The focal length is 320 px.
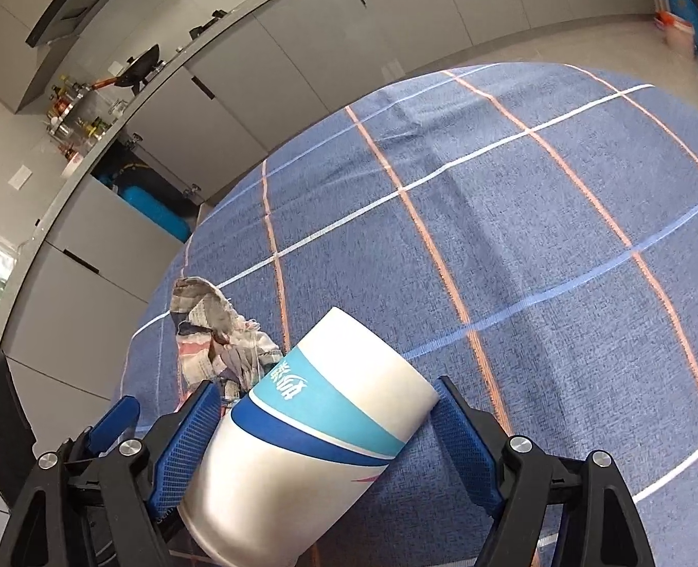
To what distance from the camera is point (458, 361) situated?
124 mm

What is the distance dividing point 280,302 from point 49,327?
0.866m

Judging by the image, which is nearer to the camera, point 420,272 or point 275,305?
point 420,272

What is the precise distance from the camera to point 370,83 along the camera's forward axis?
4.323 feet

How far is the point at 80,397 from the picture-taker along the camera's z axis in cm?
58.5

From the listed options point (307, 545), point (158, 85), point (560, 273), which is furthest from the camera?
point (158, 85)

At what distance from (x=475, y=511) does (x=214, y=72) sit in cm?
157.4

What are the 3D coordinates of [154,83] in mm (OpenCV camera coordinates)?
(-845, -930, 1022)

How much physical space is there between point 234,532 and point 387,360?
7.2 cm

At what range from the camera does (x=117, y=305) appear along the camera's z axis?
842mm

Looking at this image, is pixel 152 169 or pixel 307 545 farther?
pixel 152 169

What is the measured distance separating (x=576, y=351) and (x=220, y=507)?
136 millimetres

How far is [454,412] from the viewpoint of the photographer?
3.72 inches

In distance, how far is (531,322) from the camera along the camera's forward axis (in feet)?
0.375

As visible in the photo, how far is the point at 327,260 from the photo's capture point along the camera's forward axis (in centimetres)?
18.3

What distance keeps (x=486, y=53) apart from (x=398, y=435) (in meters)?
1.838

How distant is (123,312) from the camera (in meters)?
0.856

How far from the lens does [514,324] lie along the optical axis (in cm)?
11.8

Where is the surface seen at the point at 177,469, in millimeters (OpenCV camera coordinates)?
(-47, 51, 67)

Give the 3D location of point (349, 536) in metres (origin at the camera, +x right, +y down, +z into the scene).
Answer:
(0.003, 0.106, 0.103)

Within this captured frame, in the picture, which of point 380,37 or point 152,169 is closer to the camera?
point 380,37

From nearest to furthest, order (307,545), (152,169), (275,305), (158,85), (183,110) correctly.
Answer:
(307,545), (275,305), (158,85), (183,110), (152,169)

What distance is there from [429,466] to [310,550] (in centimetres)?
6.8
